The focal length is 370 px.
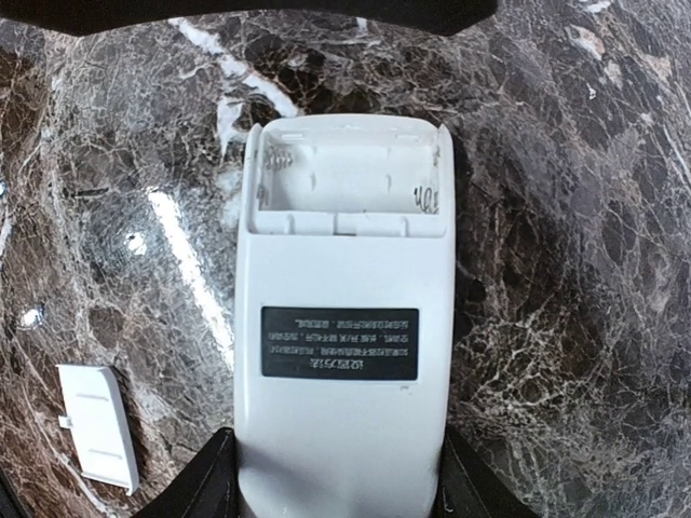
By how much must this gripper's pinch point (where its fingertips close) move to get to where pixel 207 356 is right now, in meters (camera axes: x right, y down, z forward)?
(-0.040, -0.022, 0.014)

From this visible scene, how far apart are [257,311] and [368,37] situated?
9.2 cm

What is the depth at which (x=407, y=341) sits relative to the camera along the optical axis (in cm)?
8.3

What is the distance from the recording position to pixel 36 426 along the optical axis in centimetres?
11.7

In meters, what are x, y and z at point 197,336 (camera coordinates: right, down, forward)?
(-0.043, 0.024, 0.108)

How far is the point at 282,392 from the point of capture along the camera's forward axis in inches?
3.31

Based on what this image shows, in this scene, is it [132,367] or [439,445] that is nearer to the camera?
[439,445]

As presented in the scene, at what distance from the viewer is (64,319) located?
0.379 feet

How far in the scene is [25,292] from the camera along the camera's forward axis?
0.391ft

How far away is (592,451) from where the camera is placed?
92 mm

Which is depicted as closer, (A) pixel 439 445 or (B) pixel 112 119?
(A) pixel 439 445

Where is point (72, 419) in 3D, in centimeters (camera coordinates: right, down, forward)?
(-10.4, 6.3, 11.2)

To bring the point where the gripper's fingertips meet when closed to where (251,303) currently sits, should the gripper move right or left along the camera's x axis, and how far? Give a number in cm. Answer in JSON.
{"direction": "left", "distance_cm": 2.1}

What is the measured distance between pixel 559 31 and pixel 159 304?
167 millimetres

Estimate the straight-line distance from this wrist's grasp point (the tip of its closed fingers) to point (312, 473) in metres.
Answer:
0.014

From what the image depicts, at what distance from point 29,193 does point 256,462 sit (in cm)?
14.3

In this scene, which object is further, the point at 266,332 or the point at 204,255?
the point at 204,255

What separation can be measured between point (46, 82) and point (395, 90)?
0.158 metres

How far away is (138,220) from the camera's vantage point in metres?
0.112

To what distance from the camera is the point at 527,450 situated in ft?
0.311

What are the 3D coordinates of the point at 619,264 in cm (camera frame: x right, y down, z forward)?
(8.9, 0.2, 9.3)

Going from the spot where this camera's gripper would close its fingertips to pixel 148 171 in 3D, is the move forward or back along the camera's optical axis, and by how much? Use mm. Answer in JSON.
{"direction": "forward", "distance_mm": 19}

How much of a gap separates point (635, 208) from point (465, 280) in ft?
0.216

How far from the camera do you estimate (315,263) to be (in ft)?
0.286
